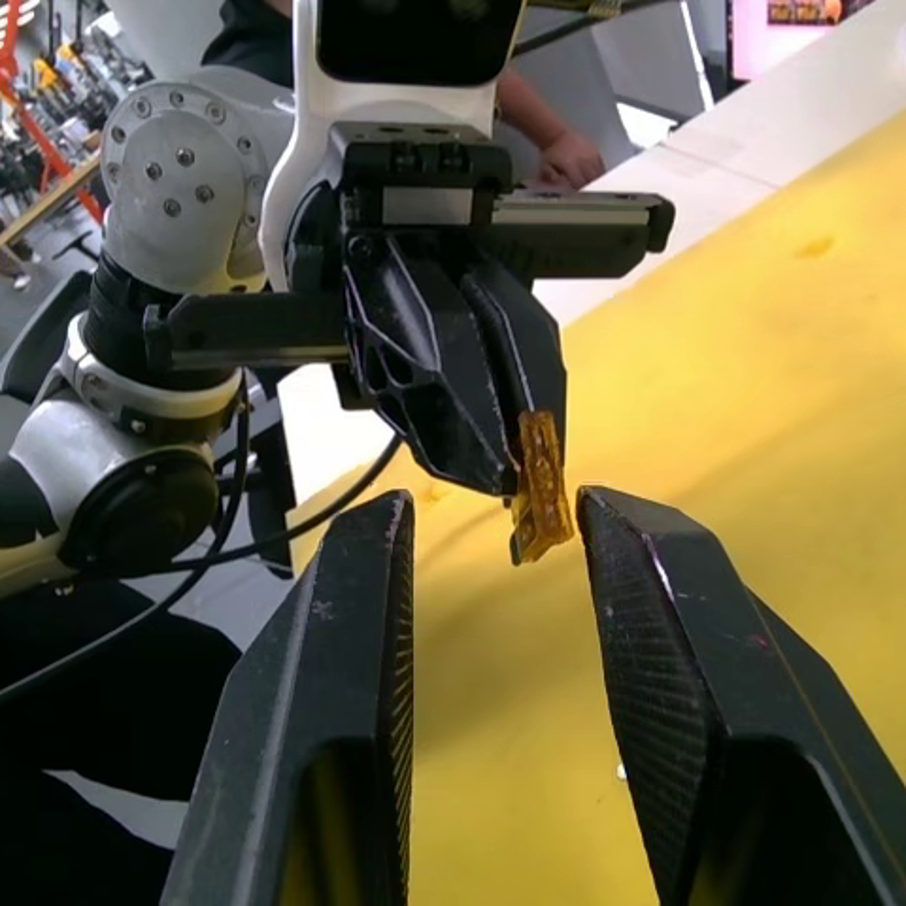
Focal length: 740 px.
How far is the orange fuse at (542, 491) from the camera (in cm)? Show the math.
True span ≈ 2.1 cm
Edge pixels: (542, 410), (542, 555)
Span in pixels = 555 − 410 = 145 px
Distance from the camera = focal length × true span ÷ span in pixels = 740 × 2.1 ÷ 145 = 10.7 cm
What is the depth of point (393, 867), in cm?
6.4
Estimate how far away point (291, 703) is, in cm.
6.0
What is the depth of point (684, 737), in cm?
6.4
